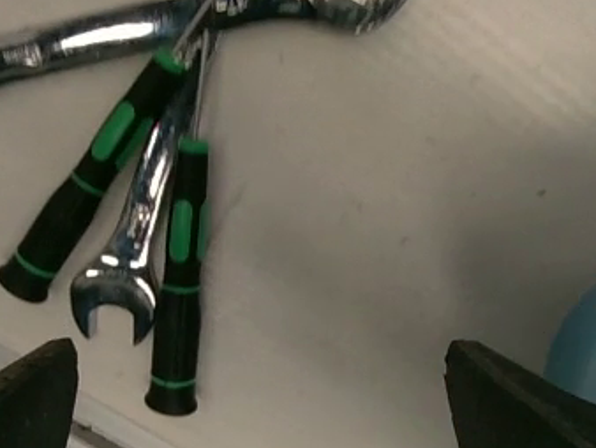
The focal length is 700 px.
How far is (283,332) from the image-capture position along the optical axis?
0.251 metres

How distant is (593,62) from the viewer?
0.231m

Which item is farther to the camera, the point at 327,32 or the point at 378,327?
the point at 378,327

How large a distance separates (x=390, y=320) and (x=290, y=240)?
4.7 centimetres

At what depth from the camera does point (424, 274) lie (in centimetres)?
24.7

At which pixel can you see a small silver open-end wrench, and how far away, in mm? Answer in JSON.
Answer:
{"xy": [120, 288], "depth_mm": 244}

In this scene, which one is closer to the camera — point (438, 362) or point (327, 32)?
point (327, 32)

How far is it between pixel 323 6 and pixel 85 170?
92 mm

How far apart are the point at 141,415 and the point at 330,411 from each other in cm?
7.2

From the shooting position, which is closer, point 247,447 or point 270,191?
point 270,191

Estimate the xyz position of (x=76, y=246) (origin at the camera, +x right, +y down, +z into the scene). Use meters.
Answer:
(-0.079, 0.008, 0.243)

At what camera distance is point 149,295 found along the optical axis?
0.244 m

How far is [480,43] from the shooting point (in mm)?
229

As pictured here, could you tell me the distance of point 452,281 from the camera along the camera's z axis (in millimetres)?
247

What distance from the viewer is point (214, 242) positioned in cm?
24.3

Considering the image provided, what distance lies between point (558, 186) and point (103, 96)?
157 millimetres

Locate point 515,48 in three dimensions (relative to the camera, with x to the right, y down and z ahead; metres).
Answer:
(0.070, -0.057, 0.230)

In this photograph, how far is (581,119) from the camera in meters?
0.235

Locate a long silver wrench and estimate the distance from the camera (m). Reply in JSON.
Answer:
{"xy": [120, 29], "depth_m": 0.223}
